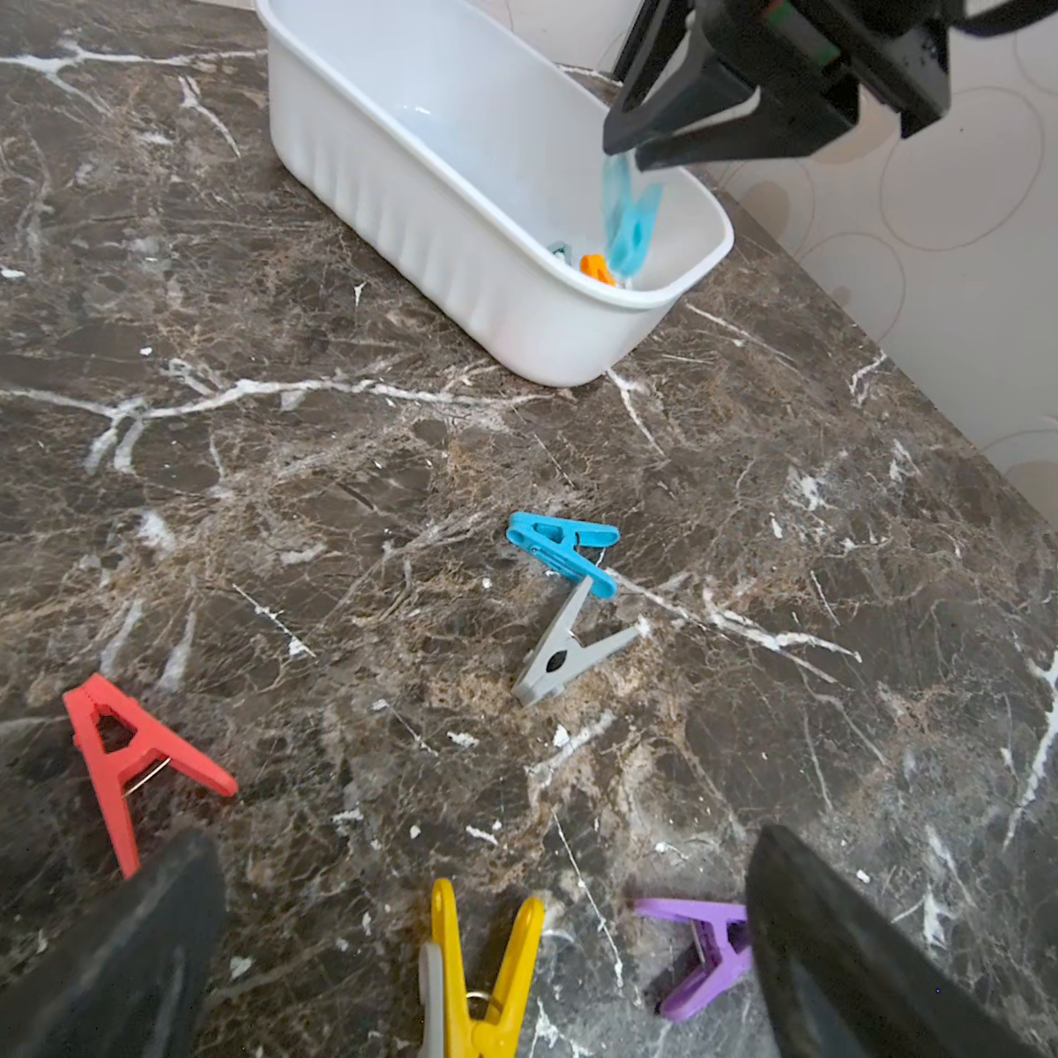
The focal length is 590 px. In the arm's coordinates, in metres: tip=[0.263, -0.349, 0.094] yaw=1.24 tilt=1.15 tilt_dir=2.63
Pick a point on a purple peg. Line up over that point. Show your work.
Purple peg: pixel (725, 960)
Spot straight below the gripper: (365, 919)
Error right in the picture ≈ 0.106 m
Error up in the picture ≈ -0.008 m
Picture right, in the arm's axes = (cos(yaw), sin(yaw)) = (cos(1.24), sin(1.24)) = (0.325, 0.946)
Picture up, in the arm's axes = (-sin(yaw), cos(yaw)) = (-0.946, 0.325)
Move = error right × picture right + error up × picture up = 0.106 × (0.325, 0.946) + (-0.008) × (-0.946, 0.325) = (0.042, 0.098) m
New position = tip + move = (0.263, -0.349) + (0.042, 0.098) = (0.305, -0.251) m
Length of the move = √(0.042² + 0.098²) = 0.107 m
Lined up before the move (within 0.02 m)? 0.107 ≥ 0.02, so no
